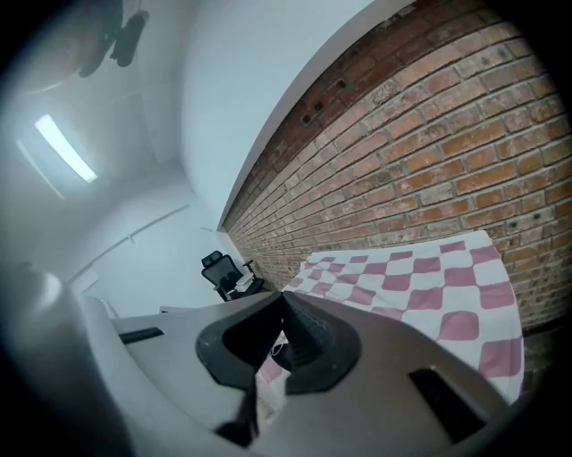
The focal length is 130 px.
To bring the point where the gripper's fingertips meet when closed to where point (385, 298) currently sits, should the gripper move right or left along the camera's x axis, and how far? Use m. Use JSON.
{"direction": "right", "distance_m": 0.273}

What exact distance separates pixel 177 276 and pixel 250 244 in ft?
5.03

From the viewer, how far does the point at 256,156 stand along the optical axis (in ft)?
2.29

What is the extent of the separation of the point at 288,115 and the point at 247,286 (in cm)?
186.3

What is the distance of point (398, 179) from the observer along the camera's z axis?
0.36 meters

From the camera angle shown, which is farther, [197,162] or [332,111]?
[197,162]

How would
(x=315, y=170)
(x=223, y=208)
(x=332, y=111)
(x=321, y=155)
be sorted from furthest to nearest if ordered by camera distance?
(x=223, y=208) → (x=315, y=170) → (x=321, y=155) → (x=332, y=111)

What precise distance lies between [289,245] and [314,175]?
1.906ft

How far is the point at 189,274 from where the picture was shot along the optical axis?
1952mm

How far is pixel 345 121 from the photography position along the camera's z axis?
0.38 metres

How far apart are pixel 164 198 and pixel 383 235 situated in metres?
3.02

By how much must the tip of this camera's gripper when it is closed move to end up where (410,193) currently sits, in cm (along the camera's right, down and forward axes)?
(41.3, -16.6, 24.0)

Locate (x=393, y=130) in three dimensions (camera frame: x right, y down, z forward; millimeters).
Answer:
(324, -296, 295)

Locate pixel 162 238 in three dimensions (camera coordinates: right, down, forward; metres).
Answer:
(-2.120, 0.192, 1.811)

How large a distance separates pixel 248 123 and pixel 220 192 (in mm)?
795

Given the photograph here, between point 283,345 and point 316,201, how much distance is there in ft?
1.96

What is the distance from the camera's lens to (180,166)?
2.12m

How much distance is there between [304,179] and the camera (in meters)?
0.64

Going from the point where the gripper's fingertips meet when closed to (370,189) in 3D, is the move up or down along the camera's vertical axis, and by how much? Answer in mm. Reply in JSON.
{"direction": "up", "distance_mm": 193}

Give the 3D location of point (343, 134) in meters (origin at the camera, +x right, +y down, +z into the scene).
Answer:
(0.203, -0.336, 0.410)

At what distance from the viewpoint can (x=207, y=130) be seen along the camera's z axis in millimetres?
795

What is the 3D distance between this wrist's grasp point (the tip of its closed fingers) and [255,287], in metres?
1.78

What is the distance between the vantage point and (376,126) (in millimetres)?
323

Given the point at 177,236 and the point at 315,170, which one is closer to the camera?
the point at 315,170

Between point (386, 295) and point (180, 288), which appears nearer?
point (386, 295)

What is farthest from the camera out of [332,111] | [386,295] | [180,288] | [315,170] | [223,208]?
[180,288]

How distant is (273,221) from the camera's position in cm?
102.4
